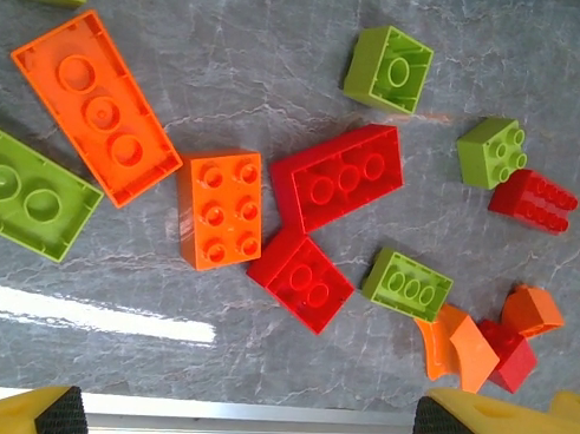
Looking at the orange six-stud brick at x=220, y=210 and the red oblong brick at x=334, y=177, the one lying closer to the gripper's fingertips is the orange six-stud brick.
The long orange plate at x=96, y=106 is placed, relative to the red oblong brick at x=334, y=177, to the left in this shot.
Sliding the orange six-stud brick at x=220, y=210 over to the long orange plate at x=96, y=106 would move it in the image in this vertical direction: up.
